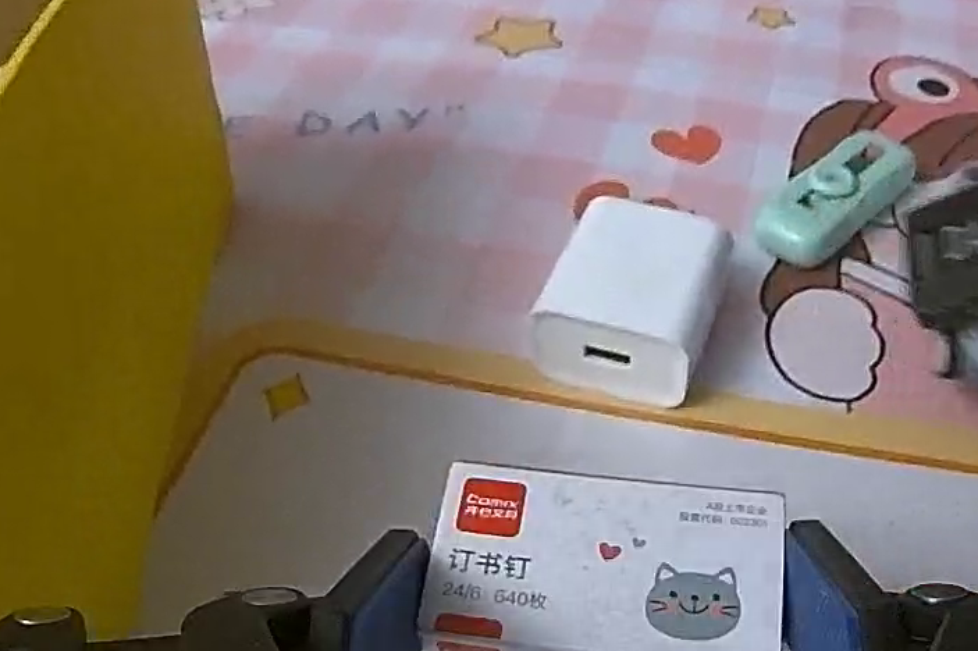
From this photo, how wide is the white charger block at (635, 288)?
It measures about 4.4 cm.

